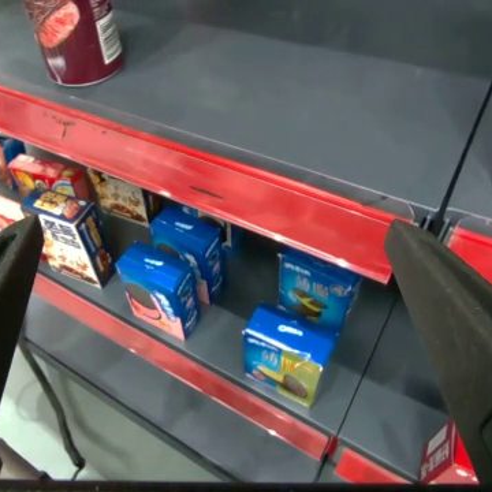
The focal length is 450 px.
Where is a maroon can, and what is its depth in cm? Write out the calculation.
Pixel: (73, 22)
Edge pixels: (41, 46), (115, 28)
Size in the image = √((115 - 41)² + (46 - 28)²) = 76 px
True size ≈ 6.0 cm
Depth = focal length × true size / size in the image = 450 × 6.0 / 76 = 35.5 cm
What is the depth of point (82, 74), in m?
0.36
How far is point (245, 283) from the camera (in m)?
0.71
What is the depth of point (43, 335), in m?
1.16
